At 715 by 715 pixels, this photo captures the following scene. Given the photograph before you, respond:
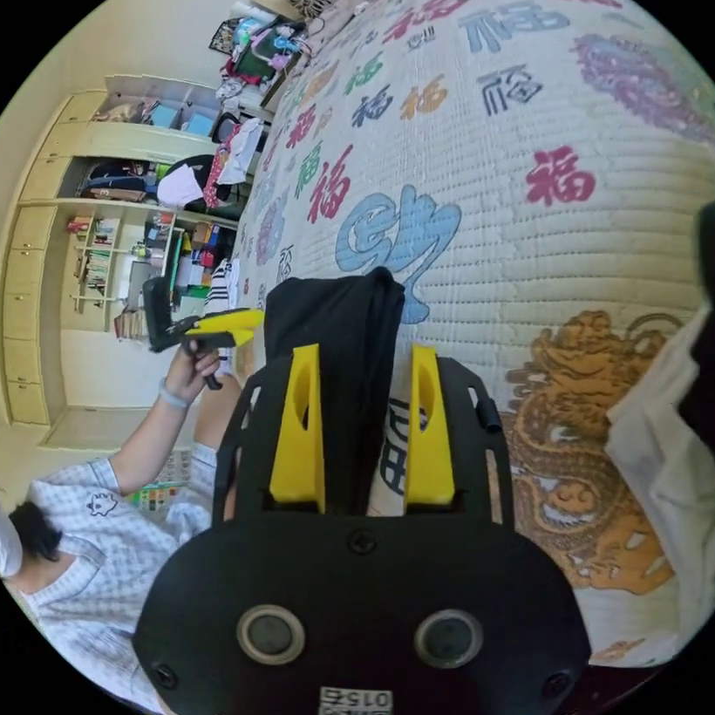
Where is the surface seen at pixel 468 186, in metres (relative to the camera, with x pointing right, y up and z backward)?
(0.098, 0.152, -0.172)

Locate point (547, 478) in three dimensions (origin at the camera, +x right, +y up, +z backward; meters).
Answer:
(0.129, -0.083, -0.124)

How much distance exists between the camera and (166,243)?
207.2cm

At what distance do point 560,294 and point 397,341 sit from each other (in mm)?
150

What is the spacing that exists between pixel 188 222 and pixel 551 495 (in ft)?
10.72

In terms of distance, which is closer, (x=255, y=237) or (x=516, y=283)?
(x=516, y=283)

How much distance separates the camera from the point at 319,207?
1.218ft

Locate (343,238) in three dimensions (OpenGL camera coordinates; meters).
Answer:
(-0.019, 0.162, -0.311)

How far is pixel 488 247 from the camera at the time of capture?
16.4 centimetres

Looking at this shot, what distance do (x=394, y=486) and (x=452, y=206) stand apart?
0.916 ft

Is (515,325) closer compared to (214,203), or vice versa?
(515,325)

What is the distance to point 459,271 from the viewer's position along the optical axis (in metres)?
0.19

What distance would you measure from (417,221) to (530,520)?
0.917 feet

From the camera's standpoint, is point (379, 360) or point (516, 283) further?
point (379, 360)

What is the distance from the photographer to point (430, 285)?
20.9 centimetres

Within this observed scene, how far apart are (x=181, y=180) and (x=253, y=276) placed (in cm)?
185.4

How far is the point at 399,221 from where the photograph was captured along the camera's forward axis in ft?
0.77

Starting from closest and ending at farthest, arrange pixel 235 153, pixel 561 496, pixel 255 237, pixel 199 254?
1. pixel 561 496
2. pixel 255 237
3. pixel 235 153
4. pixel 199 254

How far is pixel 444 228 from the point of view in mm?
195

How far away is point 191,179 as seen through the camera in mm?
1431

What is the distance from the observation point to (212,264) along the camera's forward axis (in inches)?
102.58

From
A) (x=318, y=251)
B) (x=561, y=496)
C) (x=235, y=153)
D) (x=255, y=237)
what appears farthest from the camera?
(x=235, y=153)

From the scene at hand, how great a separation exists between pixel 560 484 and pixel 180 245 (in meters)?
3.30
